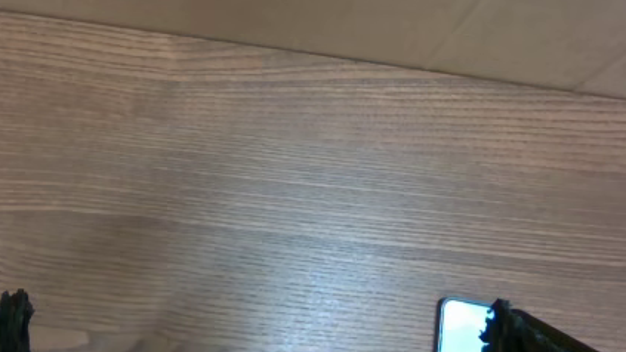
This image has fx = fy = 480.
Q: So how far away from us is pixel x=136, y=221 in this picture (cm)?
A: 37.1
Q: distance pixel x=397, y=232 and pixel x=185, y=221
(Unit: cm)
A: 17.4
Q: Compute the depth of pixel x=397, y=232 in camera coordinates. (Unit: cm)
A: 40.9
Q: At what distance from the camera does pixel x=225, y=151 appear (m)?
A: 0.399
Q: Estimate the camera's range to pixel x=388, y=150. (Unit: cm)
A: 42.8
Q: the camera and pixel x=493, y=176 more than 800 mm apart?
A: no
